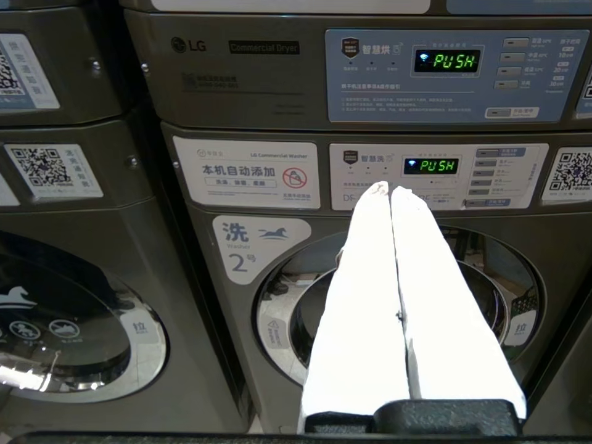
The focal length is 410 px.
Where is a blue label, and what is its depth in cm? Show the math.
Location: (408, 76)
Endpoints: (327, 76), (574, 76)
Size in the image = 574 - 327 = 247 px
Physical size ≈ 27.8 cm
Depth = focal length × physical size / size in the image = 410 × 27.8 / 247 = 46.1 cm
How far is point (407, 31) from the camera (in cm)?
42.2
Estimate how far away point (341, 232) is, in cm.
60.6
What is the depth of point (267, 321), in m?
0.757
